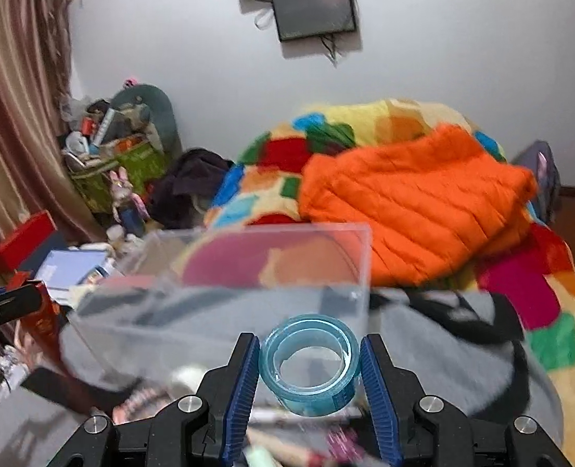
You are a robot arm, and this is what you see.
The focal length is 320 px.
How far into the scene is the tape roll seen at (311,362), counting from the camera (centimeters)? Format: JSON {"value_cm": 18.7}
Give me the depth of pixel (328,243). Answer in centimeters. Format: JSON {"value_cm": 32.0}
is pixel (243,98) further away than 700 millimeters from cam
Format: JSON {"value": true}
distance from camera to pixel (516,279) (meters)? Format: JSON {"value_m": 0.437}
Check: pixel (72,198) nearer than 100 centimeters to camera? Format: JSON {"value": false}
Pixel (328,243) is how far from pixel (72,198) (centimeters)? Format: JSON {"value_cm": 193.5}
